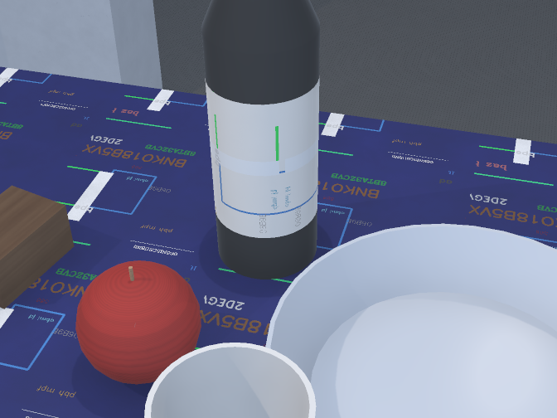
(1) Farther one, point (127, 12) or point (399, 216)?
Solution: Point (127, 12).
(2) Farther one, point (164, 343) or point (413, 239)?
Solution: Point (413, 239).
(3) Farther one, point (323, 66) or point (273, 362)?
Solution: Point (323, 66).
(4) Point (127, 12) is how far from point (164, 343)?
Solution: 72.1 inches.
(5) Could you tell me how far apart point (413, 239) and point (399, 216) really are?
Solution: 3.2 inches.
